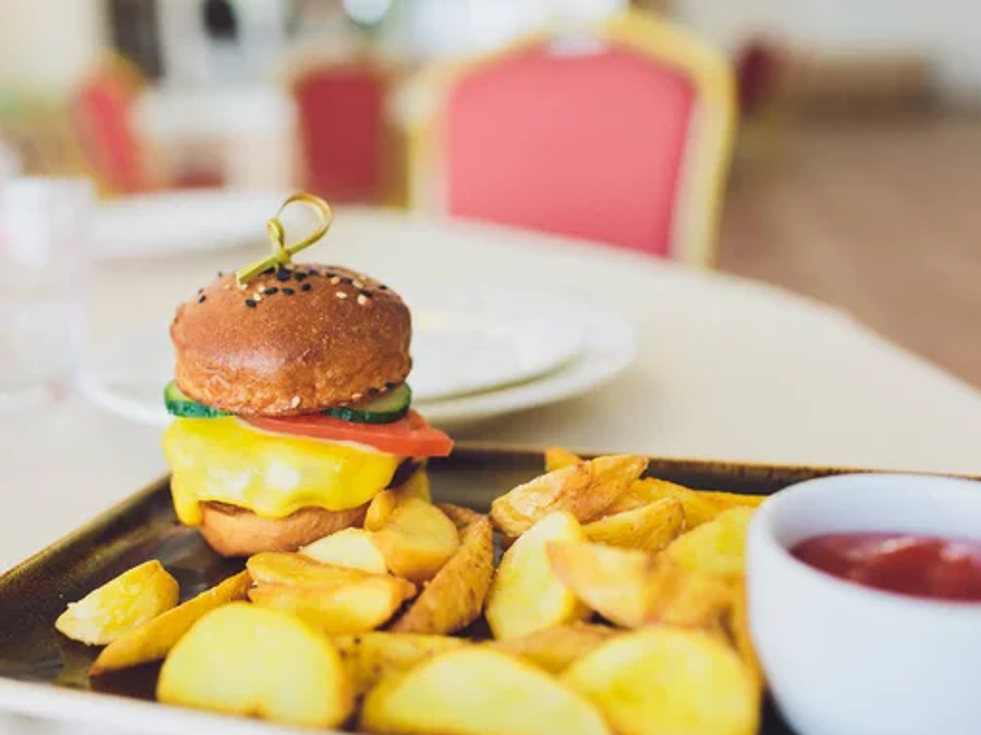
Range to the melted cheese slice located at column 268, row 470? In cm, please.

Approximately 52.3 centimeters.

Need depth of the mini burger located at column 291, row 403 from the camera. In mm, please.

Approximately 514 millimeters.

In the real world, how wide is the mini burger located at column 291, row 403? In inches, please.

Approximately 3.4 inches.

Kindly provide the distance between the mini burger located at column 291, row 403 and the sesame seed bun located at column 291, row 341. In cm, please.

Approximately 1.9 centimeters.

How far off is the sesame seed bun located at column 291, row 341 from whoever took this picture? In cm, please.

Approximately 51.0 centimeters.

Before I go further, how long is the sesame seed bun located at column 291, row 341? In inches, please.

Approximately 2.8 inches.

